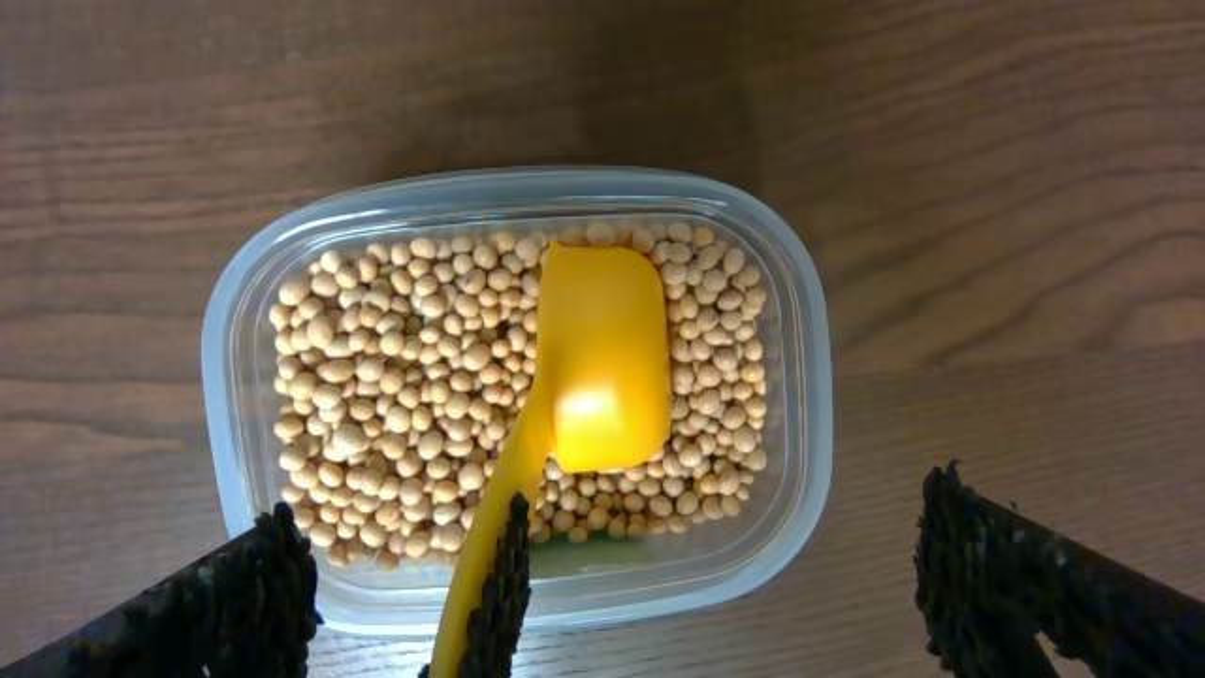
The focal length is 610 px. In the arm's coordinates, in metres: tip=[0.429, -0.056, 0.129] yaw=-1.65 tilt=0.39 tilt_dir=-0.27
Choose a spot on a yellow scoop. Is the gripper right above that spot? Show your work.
Yellow scoop: at (592, 420)
Going straight down, the gripper lands at: (579, 459)
Gap right in the image ≈ 0.003 m
Gap up in the image ≈ 0.010 m
Image right, in the arm's axes = (cos(yaw), sin(yaw)) = (cos(-1.65), sin(-1.65)) = (-0.079, -0.997)
Image up, in the arm's axes = (-sin(yaw), cos(yaw)) = (0.997, -0.079)
Move = gap right · image right + gap up · image up = 0.003 · (-0.079, -0.997) + 0.010 · (0.997, -0.079) = (0.010, -0.004) m
Goal = tip + move = (0.429, -0.056) + (0.010, -0.004) = (0.439, -0.060) m
Distance to move = √(0.010² + (-0.004)²) = 0.011 m
Lined up (within 0.02 m)? 0.011 < 0.02, so yes
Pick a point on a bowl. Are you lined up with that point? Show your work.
Bowl: at (605, 582)
Going straight down, the gripper lands at: (579, 459)
Gap right in the image ≈ 0.008 m
Gap up in the image ≈ -0.036 m
Image right, in the arm's axes = (cos(yaw), sin(yaw)) = (cos(-1.65), sin(-1.65)) = (-0.079, -0.997)
Image up, in the arm's axes = (-sin(yaw), cos(yaw)) = (0.997, -0.079)
Move = gap right · image right + gap up · image up = 0.008 · (-0.079, -0.997) + (-0.036) · (0.997, -0.079) = (-0.037, -0.005) m
Goal = tip + move = (0.429, -0.056) + (-0.037, -0.005) = (0.392, -0.061) m
Distance to move = √((-0.037)² + (-0.005)²) = 0.037 m
Lined up (within 0.02 m)? 0.037 ≥ 0.02, so no
